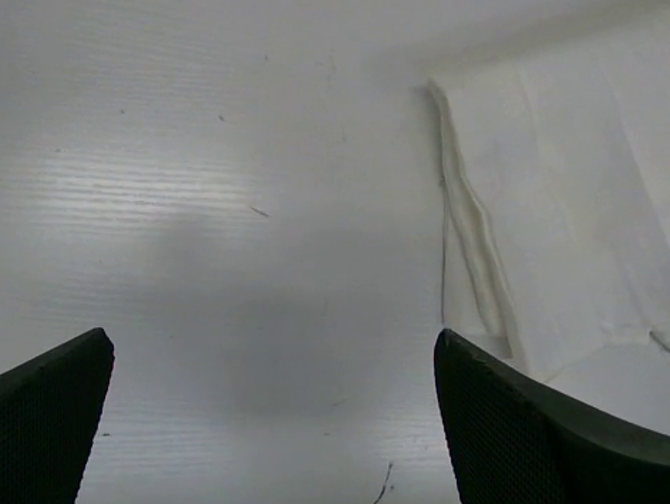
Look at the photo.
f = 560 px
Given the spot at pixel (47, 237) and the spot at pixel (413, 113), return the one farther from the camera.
the spot at pixel (413, 113)
